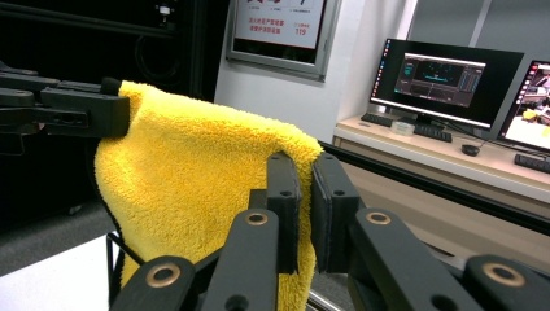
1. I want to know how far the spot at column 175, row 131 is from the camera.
about 15.1 cm
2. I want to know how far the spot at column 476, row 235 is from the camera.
about 114.5 cm
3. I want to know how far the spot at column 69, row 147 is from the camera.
about 148.0 cm
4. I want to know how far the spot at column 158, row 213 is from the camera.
about 16.0 cm
